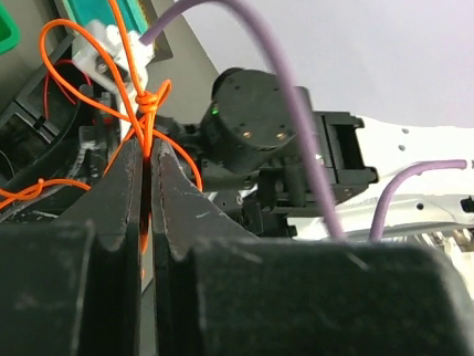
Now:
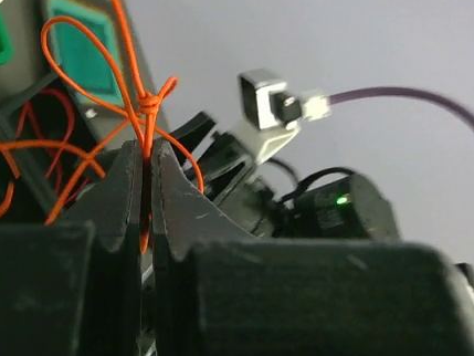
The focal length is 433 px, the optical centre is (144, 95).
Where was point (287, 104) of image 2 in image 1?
moved
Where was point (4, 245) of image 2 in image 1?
on the gripper
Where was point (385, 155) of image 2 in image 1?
[438, 39]
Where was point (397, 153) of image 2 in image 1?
[451, 34]
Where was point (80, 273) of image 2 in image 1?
on the gripper
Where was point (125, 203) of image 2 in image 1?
on the gripper
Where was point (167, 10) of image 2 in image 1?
out of view
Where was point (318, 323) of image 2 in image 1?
on the gripper
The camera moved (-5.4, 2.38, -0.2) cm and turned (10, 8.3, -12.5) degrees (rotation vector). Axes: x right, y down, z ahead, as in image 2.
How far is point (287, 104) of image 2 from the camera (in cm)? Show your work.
Match in image 1: it moved, so can't triangulate
Estimated depth ≈ 32.6 cm
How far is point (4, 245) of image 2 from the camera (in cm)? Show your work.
Match in image 1: it moves with the camera, so can't triangulate
Estimated depth ≈ 3.3 cm
